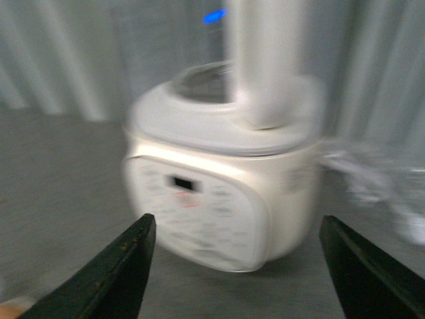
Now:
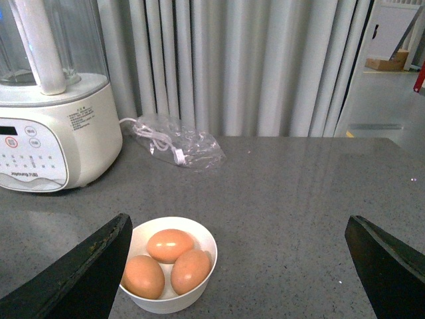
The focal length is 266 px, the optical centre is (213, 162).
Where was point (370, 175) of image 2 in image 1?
out of view
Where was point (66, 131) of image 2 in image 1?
[276, 199]
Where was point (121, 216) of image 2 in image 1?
on the gripper
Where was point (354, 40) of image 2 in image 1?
out of view
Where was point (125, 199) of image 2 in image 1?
[337, 307]
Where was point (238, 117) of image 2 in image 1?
out of view
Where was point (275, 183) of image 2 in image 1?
out of view
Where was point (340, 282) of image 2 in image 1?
out of view
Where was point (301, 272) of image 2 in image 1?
out of view
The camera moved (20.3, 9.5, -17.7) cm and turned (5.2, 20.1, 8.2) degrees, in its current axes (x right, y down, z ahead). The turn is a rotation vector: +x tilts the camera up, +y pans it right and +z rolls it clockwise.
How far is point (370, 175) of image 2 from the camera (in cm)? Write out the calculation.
In image 1: out of view, so can't triangulate
Depth ≈ 52.3 cm
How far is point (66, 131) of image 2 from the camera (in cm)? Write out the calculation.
In image 1: (276, 199)
Lens distortion: small
Without the rotation = (276, 199) rotated by (-5.2, -20.1, -8.2) degrees = (188, 220)
Shift in x = 188 - 66 = 122 px
Pixels from centre = 188 - 213 = -25 px
Depth = (focal length × move right - pixels from centre × move ahead) / shift = (266 × 20.3 - (-25) × (-17.7)) / 122 = (5399.8 - 442.5) / 122 = 4957.3 / 122 = 40.6 cm
